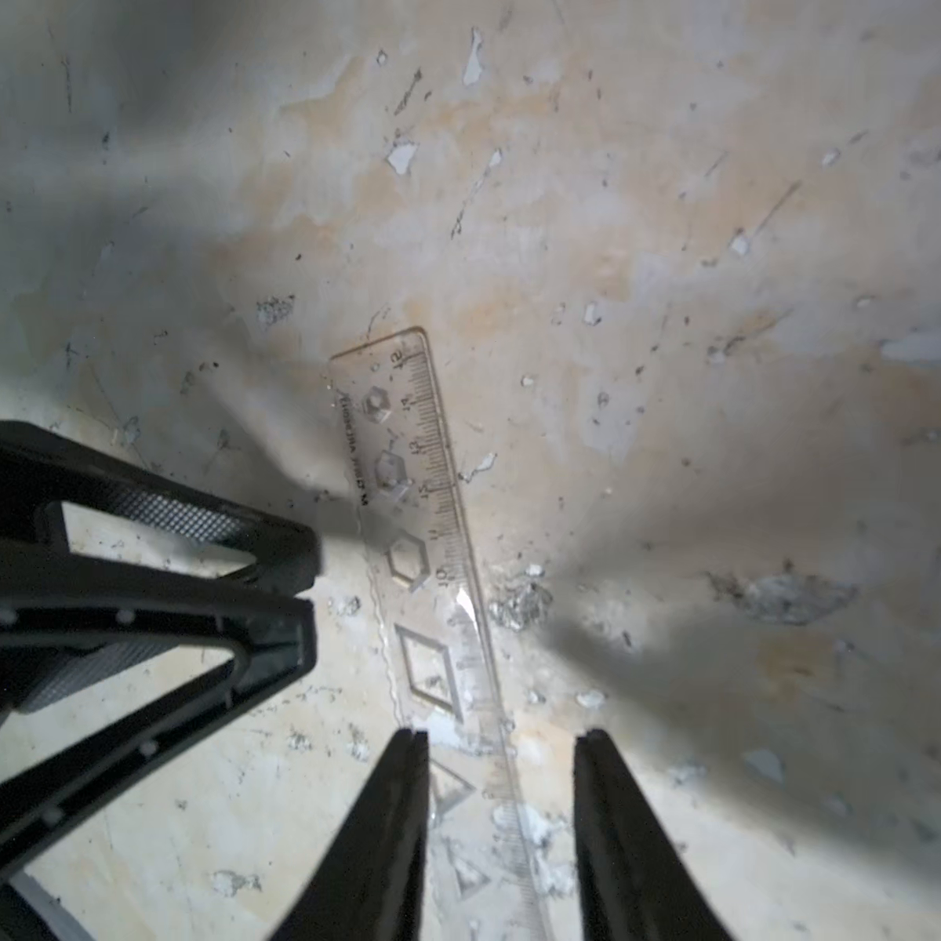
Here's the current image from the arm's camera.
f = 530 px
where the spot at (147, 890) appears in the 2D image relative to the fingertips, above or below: Below.
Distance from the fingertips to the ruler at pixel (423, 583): 0.047 m.
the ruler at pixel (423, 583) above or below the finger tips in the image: Above.
